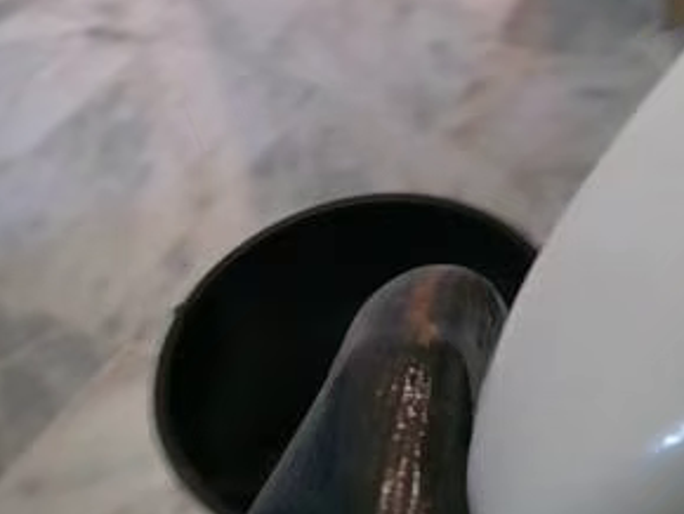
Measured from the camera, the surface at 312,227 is 734 mm away.
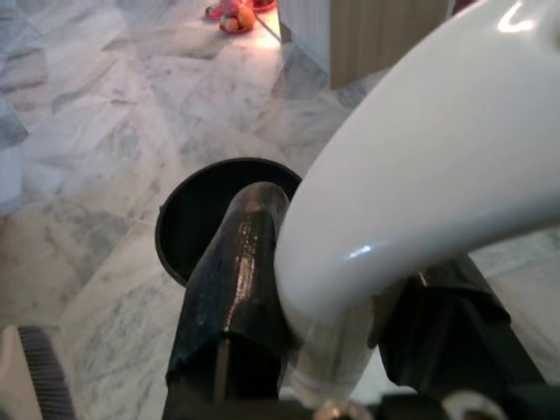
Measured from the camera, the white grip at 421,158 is 62 mm away.
